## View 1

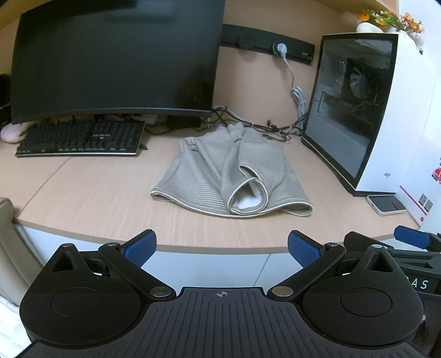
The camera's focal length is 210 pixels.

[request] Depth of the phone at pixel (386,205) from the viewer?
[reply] 40.4cm.
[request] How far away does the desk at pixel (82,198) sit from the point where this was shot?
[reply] 31.3cm, roughly.
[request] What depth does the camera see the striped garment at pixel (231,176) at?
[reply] About 38.9cm from the camera.
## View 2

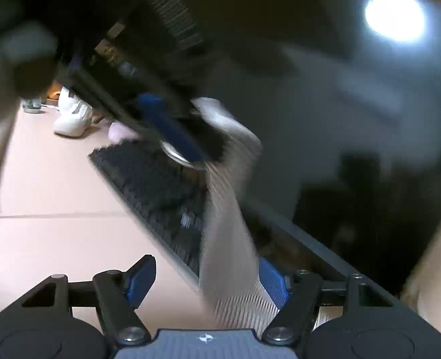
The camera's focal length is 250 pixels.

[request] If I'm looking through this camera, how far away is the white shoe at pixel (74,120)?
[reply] Approximately 56.1cm.
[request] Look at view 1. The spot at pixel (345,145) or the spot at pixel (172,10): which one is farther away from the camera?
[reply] The spot at pixel (345,145), by depth.
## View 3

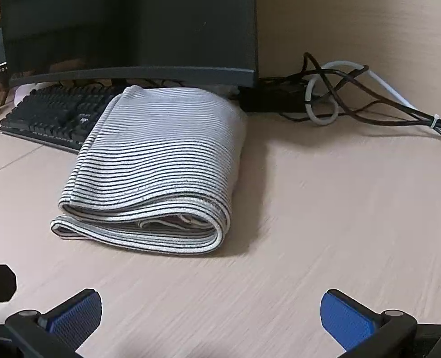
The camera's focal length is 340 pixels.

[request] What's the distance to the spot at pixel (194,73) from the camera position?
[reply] It's 36.9cm away.
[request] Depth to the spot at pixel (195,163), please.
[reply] Looks like 27.5cm.
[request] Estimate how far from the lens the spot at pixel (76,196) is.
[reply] Close to 26.8cm.
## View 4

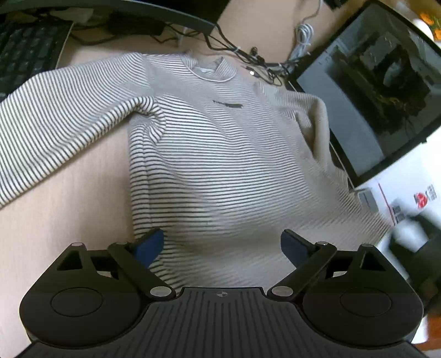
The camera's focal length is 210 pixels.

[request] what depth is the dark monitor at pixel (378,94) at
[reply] About 33.5cm.
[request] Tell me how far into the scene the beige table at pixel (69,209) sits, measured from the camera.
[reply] Approximately 12.1cm.
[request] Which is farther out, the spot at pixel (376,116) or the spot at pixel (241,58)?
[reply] The spot at pixel (241,58) is more distant.
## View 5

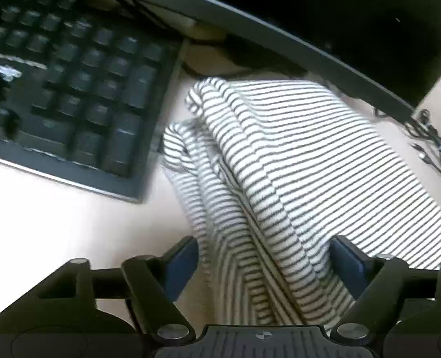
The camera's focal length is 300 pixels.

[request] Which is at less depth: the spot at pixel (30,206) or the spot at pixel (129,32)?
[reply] The spot at pixel (30,206) is nearer the lens.
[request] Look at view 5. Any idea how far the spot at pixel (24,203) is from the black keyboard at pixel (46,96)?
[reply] About 6.3cm.
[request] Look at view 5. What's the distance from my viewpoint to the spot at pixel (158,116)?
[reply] Somewhere near 18.2cm.
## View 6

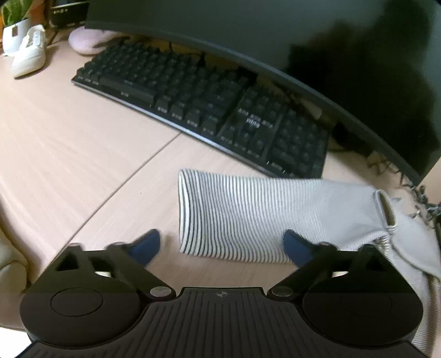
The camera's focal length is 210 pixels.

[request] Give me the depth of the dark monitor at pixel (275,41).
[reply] Close to 21.5cm.
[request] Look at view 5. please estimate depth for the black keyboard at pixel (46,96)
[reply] The black keyboard at pixel (46,96) sits about 15.5cm away.
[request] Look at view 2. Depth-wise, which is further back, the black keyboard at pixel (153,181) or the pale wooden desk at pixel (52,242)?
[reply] That would be the black keyboard.
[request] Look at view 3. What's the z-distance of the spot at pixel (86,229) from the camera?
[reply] Its depth is about 27.8cm.
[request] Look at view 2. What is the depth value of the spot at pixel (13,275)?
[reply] It's roughly 16.1cm from the lens.
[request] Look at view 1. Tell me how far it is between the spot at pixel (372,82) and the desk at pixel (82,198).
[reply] It comes to 65.9cm.
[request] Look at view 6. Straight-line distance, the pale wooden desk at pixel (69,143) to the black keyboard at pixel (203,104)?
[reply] I'd say 18.6cm.
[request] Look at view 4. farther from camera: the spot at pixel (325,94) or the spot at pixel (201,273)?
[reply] The spot at pixel (325,94) is further away.
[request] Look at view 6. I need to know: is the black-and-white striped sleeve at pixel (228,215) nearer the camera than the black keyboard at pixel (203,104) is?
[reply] Yes.
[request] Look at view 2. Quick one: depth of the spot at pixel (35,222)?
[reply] I'd estimate 23.9cm.
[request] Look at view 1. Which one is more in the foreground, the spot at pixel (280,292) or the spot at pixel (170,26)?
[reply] The spot at pixel (280,292) is closest.
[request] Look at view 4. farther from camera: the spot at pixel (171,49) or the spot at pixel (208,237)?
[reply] My answer is the spot at pixel (171,49).
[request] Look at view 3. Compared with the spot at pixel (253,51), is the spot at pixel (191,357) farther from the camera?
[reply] No.
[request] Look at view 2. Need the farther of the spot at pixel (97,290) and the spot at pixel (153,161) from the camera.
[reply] The spot at pixel (153,161), it's more distant.
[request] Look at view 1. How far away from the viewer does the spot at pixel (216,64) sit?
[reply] That's 45.2cm.
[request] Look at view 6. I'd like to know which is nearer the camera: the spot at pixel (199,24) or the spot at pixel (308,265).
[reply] The spot at pixel (308,265) is the nearer one.
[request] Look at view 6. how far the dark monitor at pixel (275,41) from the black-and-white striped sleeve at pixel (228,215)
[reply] About 22.7cm apart.
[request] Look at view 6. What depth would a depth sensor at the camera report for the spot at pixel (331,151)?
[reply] Approximately 37.3cm.
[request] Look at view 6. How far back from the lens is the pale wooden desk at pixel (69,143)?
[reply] Estimated at 20.5cm.
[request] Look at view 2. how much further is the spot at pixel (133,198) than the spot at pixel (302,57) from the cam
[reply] Around 7.1cm, I think.
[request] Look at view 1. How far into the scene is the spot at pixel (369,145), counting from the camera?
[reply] Somewhere near 37.5cm.
